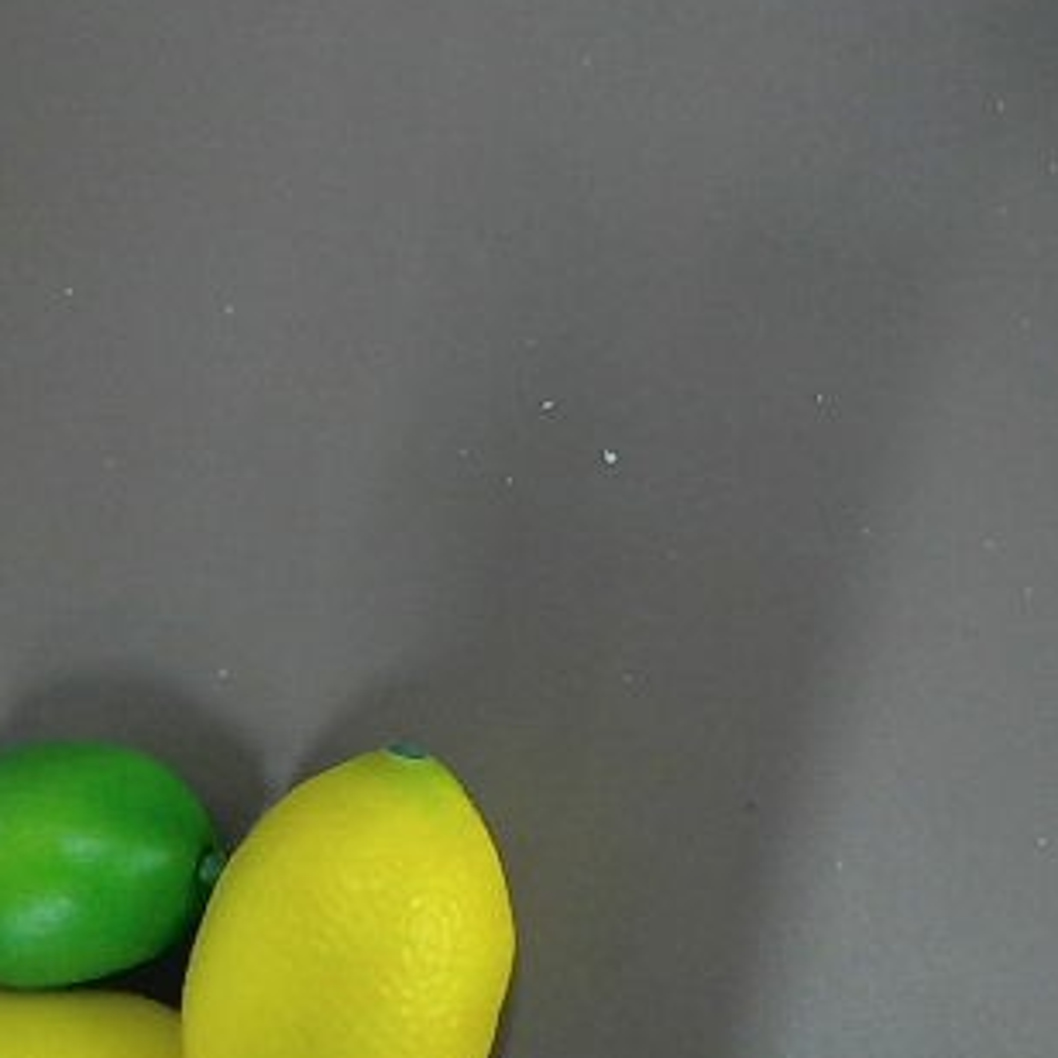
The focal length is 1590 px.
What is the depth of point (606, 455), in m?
0.376
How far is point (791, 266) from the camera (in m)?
0.373
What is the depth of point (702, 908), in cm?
36.9
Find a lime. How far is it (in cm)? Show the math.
Position in the image: (53, 860)
Edge pixels: (54, 743), (54, 984)
Span in the image = 984 - 743 = 241 px
Actual span ≈ 5.1 cm
Depth = focal length × actual span / span in the image = 1590 × 5.1 / 241 = 33.6 cm
